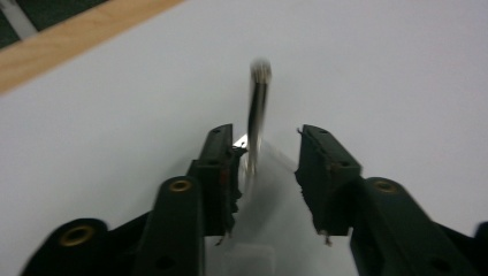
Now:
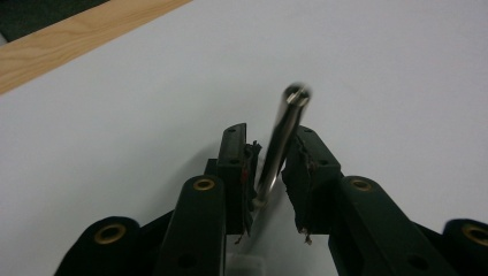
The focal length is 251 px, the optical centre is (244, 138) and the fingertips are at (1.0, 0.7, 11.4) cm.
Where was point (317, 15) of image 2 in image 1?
[321, 8]
